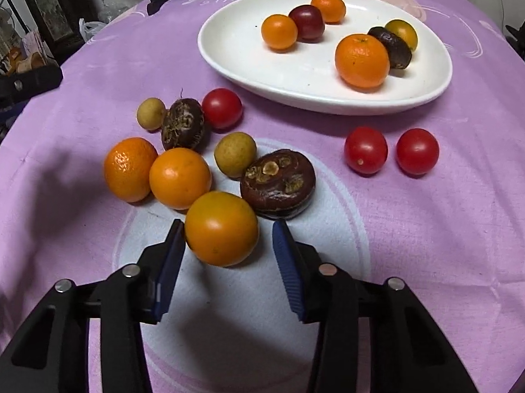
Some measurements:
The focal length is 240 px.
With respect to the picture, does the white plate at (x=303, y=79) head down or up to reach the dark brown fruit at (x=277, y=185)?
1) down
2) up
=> 1
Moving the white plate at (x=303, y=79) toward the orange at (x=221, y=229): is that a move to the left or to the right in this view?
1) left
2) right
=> 1
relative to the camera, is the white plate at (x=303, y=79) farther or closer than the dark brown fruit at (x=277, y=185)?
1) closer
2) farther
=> 2
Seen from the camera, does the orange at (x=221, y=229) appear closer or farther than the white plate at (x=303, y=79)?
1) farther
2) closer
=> 2
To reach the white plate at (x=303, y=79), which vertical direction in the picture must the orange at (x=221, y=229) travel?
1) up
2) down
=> 1
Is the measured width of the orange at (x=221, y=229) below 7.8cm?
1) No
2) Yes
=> 2
